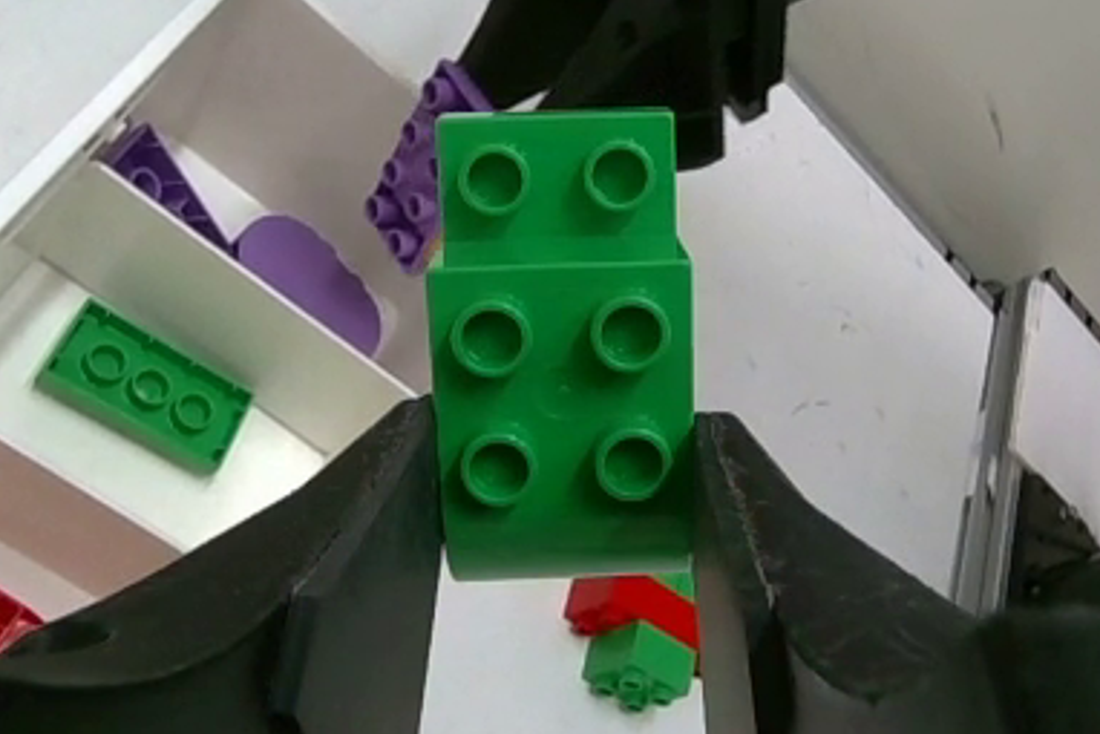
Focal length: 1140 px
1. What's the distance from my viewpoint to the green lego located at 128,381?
372 mm
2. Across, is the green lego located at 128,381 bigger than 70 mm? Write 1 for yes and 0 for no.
0
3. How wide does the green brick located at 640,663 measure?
43 mm
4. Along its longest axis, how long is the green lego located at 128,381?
63 mm
